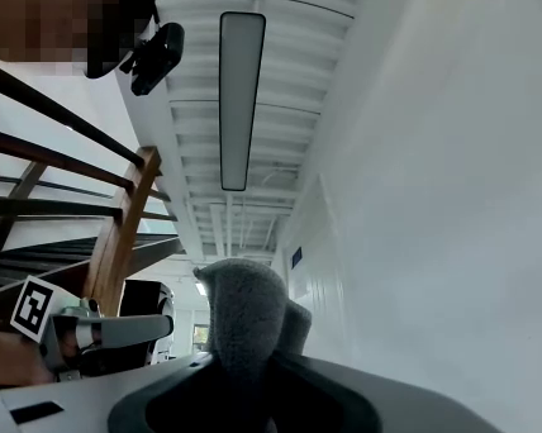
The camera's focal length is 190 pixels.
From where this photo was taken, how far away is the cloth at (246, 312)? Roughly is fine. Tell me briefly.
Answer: Roughly 0.09 metres from the viewpoint.
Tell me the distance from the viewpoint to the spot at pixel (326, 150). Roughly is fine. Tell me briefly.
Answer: 1.33 metres.
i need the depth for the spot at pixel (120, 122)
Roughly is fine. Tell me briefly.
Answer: Roughly 1.50 metres from the viewpoint.
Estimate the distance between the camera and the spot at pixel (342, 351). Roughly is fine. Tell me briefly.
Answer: Maybe 0.80 metres.
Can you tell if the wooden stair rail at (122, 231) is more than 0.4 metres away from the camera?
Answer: yep
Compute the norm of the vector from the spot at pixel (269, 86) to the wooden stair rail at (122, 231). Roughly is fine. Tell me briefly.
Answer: 1.36 metres or so.
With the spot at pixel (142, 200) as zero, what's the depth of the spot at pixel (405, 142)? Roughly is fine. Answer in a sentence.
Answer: That's about -0.47 metres.
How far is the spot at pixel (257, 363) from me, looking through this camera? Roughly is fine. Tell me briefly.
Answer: Roughly 0.08 metres.
